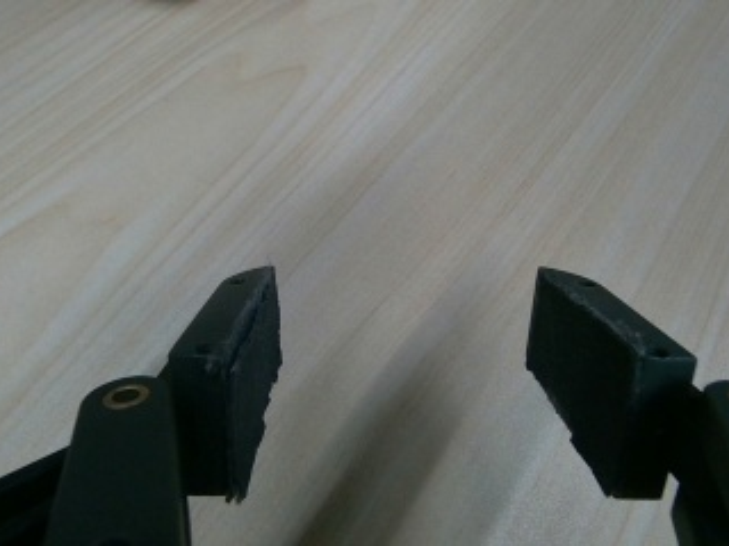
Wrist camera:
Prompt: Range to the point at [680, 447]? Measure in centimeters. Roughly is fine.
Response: 7 cm

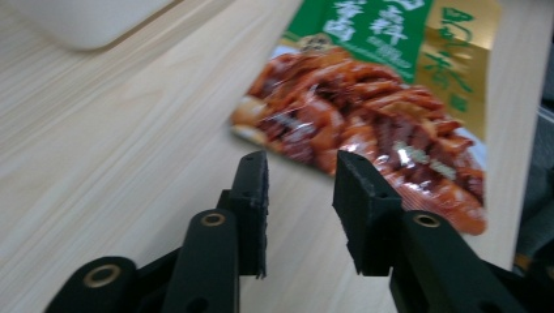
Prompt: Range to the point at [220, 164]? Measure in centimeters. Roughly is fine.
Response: 17 cm

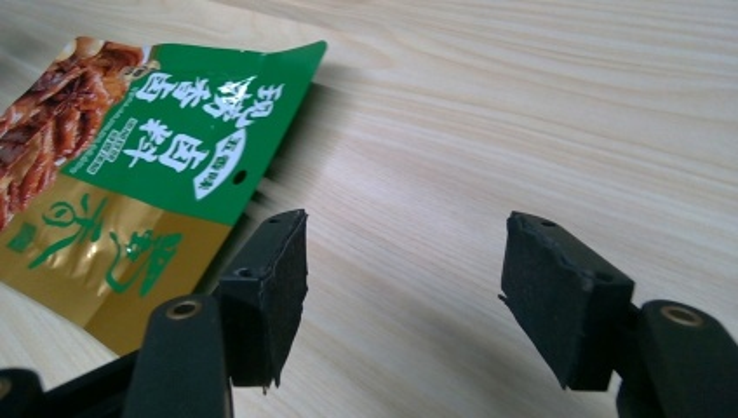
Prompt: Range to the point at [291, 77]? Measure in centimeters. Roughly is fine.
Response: 20 cm

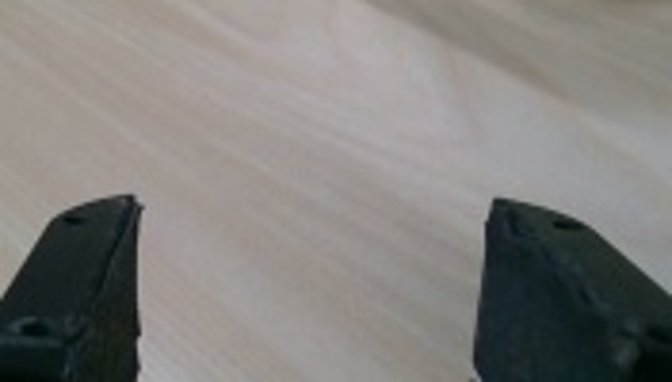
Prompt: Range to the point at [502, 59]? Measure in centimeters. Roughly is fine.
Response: 21 cm

